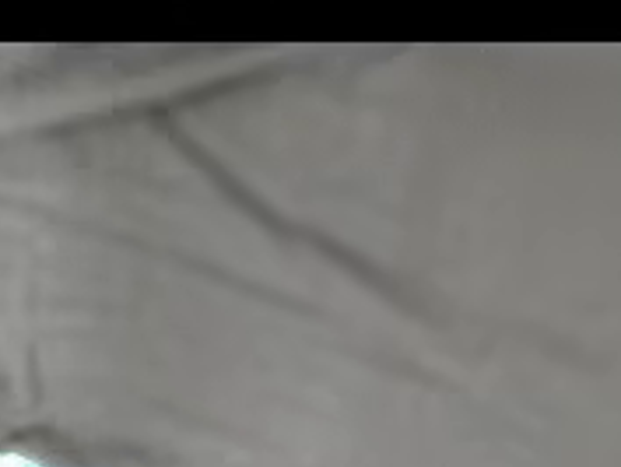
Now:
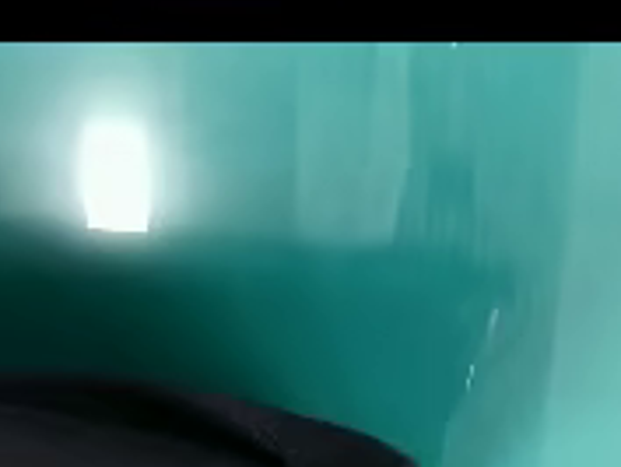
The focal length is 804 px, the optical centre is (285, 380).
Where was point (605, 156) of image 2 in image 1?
out of view
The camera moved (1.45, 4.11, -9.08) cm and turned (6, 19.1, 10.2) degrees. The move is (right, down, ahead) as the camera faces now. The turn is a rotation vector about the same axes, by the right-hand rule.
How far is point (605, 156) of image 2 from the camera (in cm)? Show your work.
In image 1: out of view, so can't triangulate
Depth: about 24.4 cm
